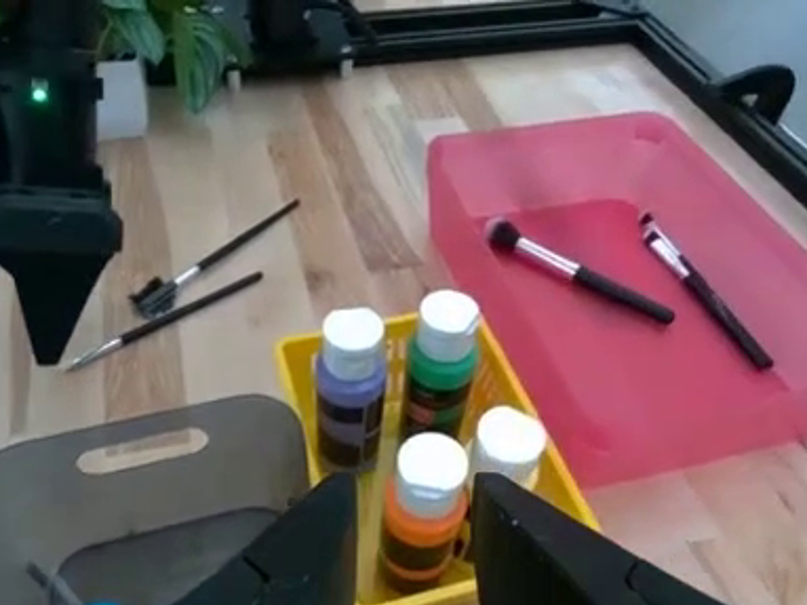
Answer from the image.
If the gripper drifted off the handle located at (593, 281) and ended up over the white cap located at (432, 460), which way did it drift, left or right?
[1] right
[2] left
-> 2
If someone looked at this image through the back of the sheet, on which side of the white cap located at (432, 460) would they see the handle, right or left?
[1] left
[2] right
-> 1
Imagine walking toward the camera from a point far beyond both objects along its line of sight. Which would you reach first, the handle or the green paint bottle located at (443, 348)?
[1] the handle
[2] the green paint bottle
-> 1
Suppose one were moved onto the camera's line of sight to the other, both keeping their distances. Which of the green paint bottle located at (443, 348) or the handle would do the blocking?
[1] the handle
[2] the green paint bottle
-> 2
Tearing strips off a print of this image starting at its top, which of the white cap located at (432, 460) or the green paint bottle located at (443, 348) is torn away first?
[1] the white cap
[2] the green paint bottle
-> 2
Would the NumPy slice img[:, img.shape[1] // 2:] include the red tray located at (654, 401)?
[1] no
[2] yes
-> 2
